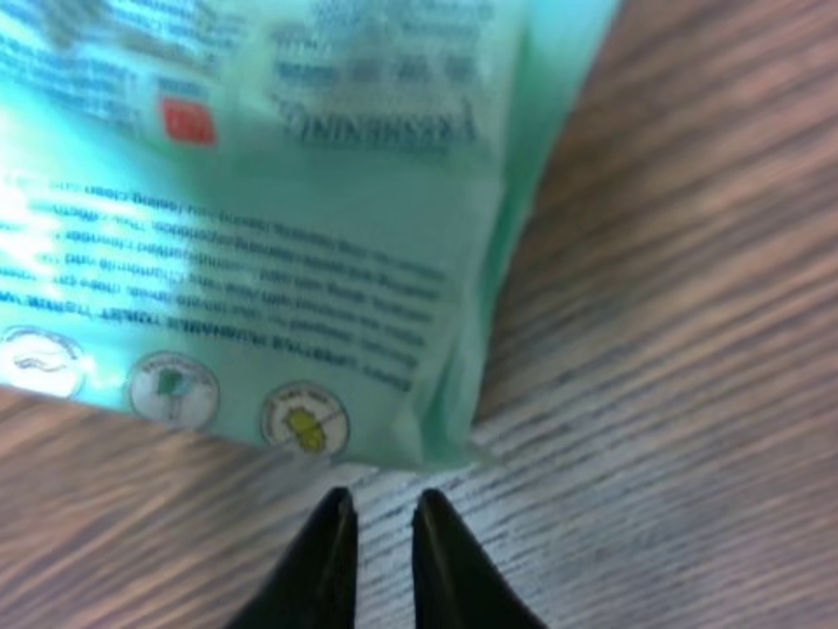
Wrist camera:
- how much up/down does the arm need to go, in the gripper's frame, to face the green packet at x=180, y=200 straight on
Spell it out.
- up by five centimetres
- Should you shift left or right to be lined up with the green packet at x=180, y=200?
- left
